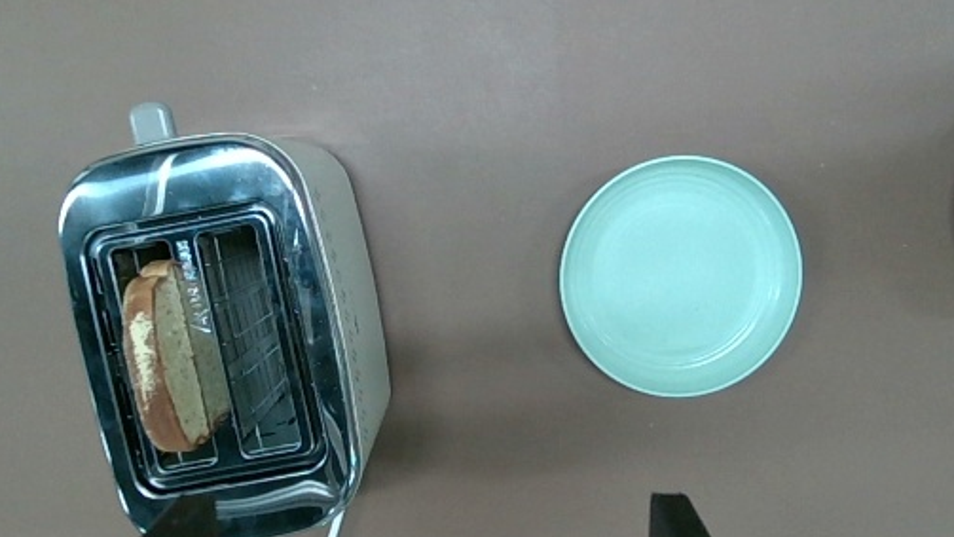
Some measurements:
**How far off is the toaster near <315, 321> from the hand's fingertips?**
28.6 cm, roughly.

